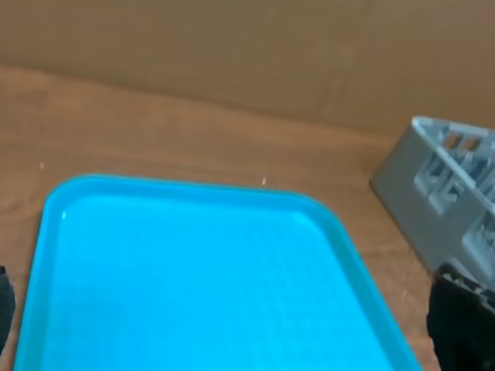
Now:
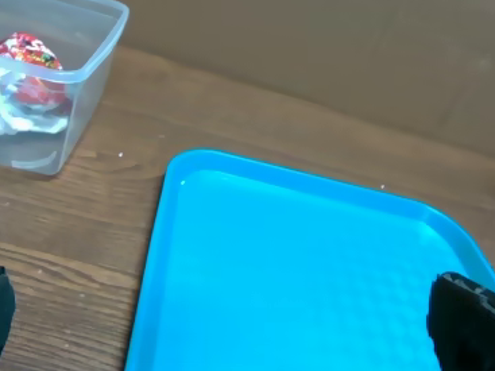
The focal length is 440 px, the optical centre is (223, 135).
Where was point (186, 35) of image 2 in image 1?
[63, 47]
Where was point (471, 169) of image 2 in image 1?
[347, 147]
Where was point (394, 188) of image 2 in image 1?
[275, 180]
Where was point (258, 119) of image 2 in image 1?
[143, 129]
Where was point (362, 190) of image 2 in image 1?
[241, 193]
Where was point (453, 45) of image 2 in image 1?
[321, 36]
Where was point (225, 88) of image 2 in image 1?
[109, 98]
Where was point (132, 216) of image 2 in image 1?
[11, 263]
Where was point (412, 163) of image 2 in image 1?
[293, 151]
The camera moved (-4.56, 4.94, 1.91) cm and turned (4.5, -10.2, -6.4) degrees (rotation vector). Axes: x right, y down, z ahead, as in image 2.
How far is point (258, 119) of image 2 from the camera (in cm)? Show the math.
In image 1: (143, 129)
Lens distortion: small
Without the rotation = (143, 129) rotated by (-4.5, 10.2, 6.4) degrees = (221, 159)
Parallax in y = 159 − 119 = 40 px
Pixels from centre = 159 − 135 = 24 px
Depth = (focal length × move down − pixels from centre × move ahead) / parallax = (440 × 4.94 − 24 × 1.91) / 40 = (2173.6 − 45.84) / 40 = 2127.76 / 40 = 53.2 cm
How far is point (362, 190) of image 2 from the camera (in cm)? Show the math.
In image 1: (241, 193)
Lens distortion: small
Without the rotation = (241, 193) rotated by (-4.5, 10.2, 6.4) degrees = (313, 237)
Parallax in x = 313 − 362 = -49 px
Pixels from centre = 313 − 223 = 90 px
Depth = (focal length × move right − pixels from centre × move ahead) / parallax = (440 × (-4.56) − 90 × 1.91) / (-49) = (-2006.4 − 171.9) / (-49) = -2178.3 / (-49) = 44.5 cm
